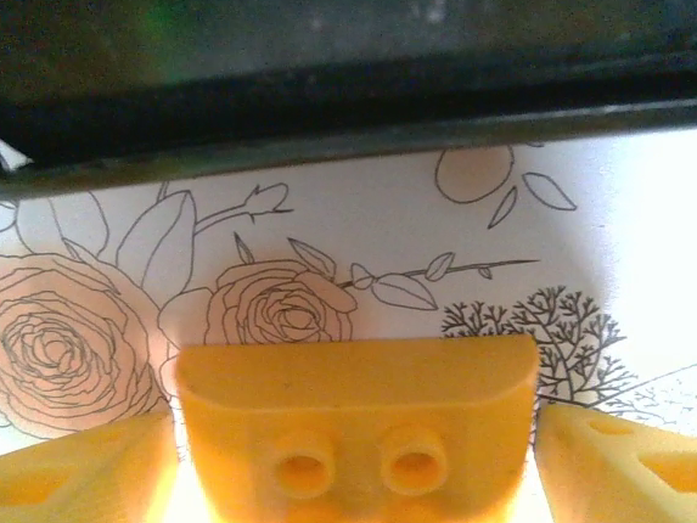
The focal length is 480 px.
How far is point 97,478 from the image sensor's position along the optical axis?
0.066m

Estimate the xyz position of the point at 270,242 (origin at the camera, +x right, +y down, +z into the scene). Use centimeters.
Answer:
(-1.3, -0.3, 7.9)

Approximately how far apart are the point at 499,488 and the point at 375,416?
0.088 feet

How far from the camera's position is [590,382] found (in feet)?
0.293

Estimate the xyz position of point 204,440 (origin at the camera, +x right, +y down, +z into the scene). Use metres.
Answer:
(-0.023, 0.029, 0.077)

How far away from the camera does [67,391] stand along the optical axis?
0.090m

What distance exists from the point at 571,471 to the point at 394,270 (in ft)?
0.142

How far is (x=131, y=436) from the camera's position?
79 millimetres

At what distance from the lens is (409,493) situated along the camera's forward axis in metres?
0.074

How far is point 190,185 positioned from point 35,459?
4.8 cm

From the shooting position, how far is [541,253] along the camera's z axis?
80 millimetres

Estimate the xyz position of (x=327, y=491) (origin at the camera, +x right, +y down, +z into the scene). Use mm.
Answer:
(-3, 37, 77)

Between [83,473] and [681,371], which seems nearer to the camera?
[83,473]

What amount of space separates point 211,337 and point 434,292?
41 millimetres

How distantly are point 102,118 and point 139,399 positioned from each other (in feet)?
0.226

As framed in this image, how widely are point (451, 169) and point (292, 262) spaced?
0.030 m

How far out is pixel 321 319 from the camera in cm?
8.4

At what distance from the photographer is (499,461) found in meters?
0.078

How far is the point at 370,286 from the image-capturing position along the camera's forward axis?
82 mm
